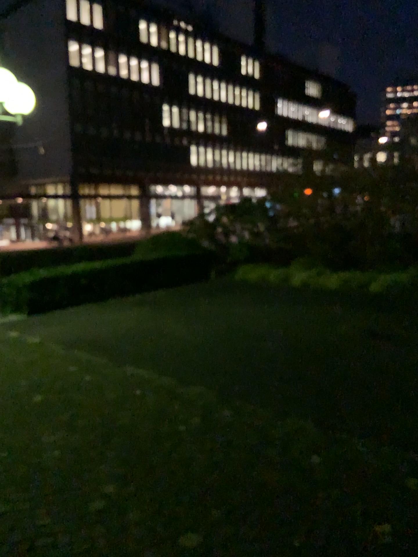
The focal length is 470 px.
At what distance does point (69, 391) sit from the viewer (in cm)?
422

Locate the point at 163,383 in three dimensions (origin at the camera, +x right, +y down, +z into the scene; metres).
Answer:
(-0.42, 1.03, 4.39)

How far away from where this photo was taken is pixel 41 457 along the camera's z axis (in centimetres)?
307

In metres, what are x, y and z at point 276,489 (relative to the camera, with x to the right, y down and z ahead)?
(0.38, 1.21, 2.63)

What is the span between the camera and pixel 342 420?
3.50 m

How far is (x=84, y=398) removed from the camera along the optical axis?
4.07m

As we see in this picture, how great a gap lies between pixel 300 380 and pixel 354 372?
580mm

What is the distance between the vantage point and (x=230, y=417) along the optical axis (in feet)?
11.8

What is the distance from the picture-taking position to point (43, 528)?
7.80ft

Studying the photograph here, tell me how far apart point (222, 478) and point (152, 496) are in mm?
417

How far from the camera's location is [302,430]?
3334 millimetres

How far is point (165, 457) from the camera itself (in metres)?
3.03

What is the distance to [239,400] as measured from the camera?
3926mm

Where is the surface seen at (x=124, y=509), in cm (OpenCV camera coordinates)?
(-45, 126, 251)
